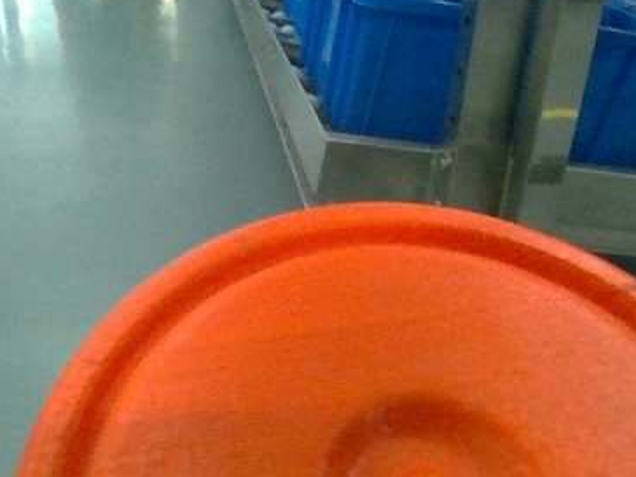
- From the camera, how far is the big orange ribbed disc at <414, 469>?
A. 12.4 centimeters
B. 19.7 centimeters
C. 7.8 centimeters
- C
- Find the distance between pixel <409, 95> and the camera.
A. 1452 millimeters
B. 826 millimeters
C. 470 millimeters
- B
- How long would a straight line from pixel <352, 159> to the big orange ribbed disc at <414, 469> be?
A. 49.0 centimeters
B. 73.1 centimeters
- B
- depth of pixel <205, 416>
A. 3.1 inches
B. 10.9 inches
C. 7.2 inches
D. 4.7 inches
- A
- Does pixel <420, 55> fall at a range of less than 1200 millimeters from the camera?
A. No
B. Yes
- B
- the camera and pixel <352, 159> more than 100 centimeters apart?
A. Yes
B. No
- B
